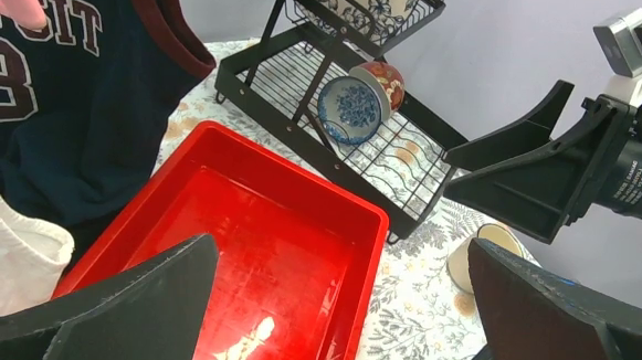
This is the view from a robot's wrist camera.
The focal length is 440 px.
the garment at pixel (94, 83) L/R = left
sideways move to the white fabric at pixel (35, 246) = 21.5 centimetres to the left
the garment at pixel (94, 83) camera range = 40.2 centimetres
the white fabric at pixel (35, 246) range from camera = 30.0 centimetres
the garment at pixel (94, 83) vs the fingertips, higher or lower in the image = higher
